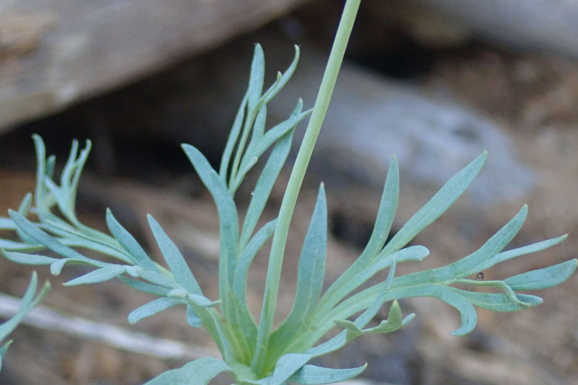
Input: Now find how far the pale green leaf at x=435, y=205 is from the blue-green foliage at x=240, y=255. No need to be exact.
Output: Measured in 3D, the distance from the blue-green foliage at x=240, y=255 to the pale green leaf at x=435, y=205 is 3 centimeters.
Input: For this image, determine the depth of the pale green leaf at x=435, y=205. No need to be exact.
Output: The scene depth at the pale green leaf at x=435, y=205 is 13 centimeters.
Input: Is the spot at pixel x=286, y=366 more distant from the camera than 20 centimeters?
Output: no
